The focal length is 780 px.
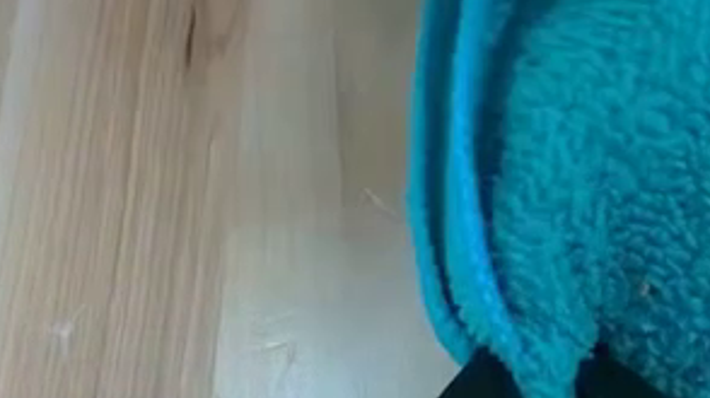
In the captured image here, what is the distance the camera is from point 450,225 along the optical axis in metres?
0.106

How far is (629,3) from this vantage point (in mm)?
104

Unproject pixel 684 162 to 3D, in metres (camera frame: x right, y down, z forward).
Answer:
(0.043, -0.005, 0.099)

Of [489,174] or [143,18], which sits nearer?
[489,174]

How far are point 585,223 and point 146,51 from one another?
7.9 centimetres

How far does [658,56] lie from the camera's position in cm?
10.1

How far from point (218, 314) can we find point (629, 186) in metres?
0.064

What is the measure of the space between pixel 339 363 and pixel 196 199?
0.115 feet

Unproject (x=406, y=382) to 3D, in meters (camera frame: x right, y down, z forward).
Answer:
(0.008, 0.027, 0.114)

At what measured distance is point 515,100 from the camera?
10.6cm

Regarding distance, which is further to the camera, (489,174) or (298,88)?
(298,88)

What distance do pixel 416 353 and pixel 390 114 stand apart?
38 millimetres

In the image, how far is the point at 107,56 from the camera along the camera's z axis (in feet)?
0.455

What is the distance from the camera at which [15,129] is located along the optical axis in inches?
5.47

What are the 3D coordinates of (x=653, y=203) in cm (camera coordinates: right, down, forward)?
(3.9, 0.1, 9.9)

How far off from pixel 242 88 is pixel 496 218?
2.01 inches

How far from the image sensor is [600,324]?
0.317 ft

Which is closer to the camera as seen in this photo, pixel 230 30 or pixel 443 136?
pixel 443 136

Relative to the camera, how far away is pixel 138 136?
134 mm

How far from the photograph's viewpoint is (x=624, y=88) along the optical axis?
10.2 cm

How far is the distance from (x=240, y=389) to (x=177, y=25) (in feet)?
0.202
